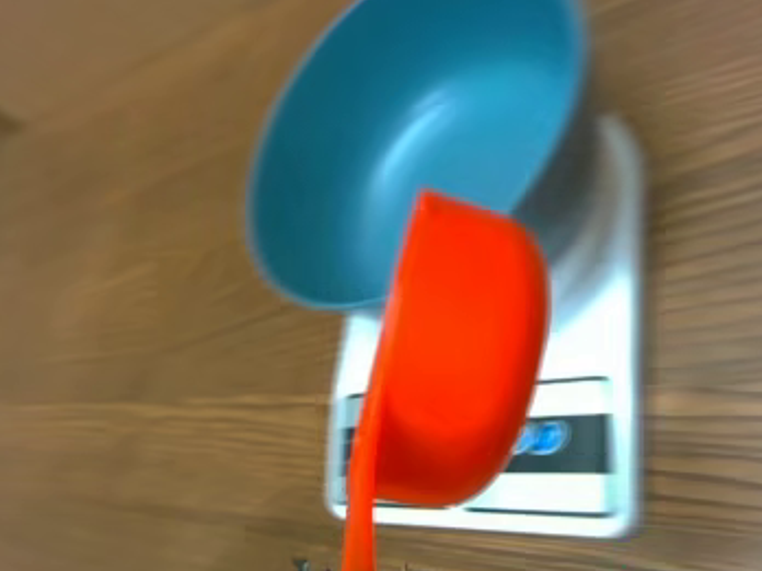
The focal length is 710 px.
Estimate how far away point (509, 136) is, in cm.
33.3
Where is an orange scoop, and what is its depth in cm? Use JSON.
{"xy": [460, 346], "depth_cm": 11.7}
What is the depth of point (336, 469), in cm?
36.1
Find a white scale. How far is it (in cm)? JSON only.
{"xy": [563, 493], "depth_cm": 28.4}
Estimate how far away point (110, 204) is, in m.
0.66
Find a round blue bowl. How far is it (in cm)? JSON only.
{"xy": [432, 97], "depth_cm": 36.0}
